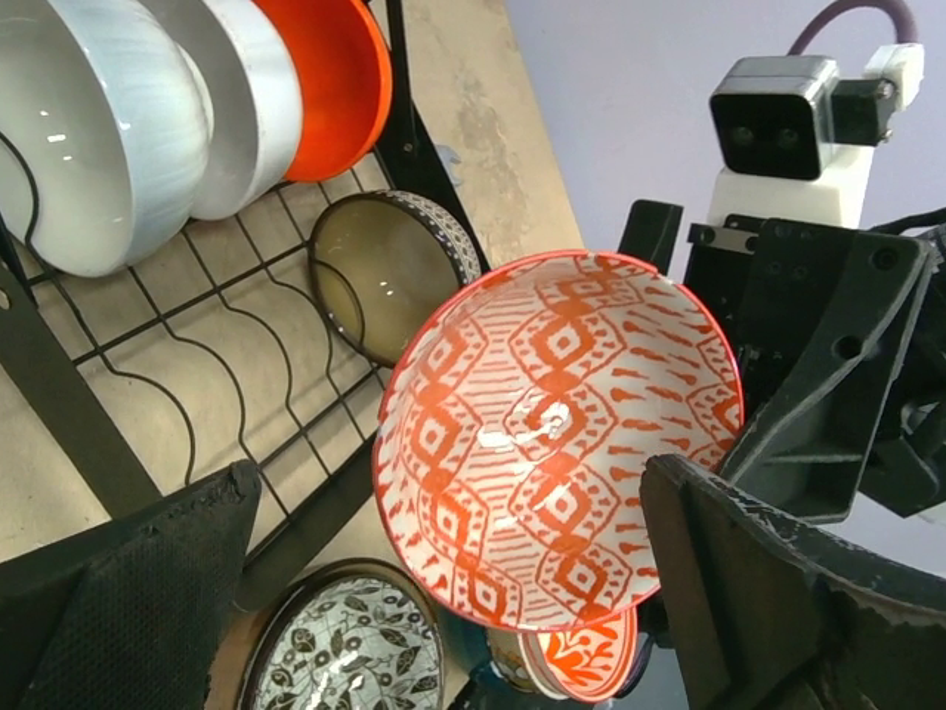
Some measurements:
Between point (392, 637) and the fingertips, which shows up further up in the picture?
The fingertips.
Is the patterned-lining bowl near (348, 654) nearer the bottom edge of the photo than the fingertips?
Yes.
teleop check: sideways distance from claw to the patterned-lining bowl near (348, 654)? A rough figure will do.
7 cm to the left.
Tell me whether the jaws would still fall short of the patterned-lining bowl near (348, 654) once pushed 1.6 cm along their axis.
Yes
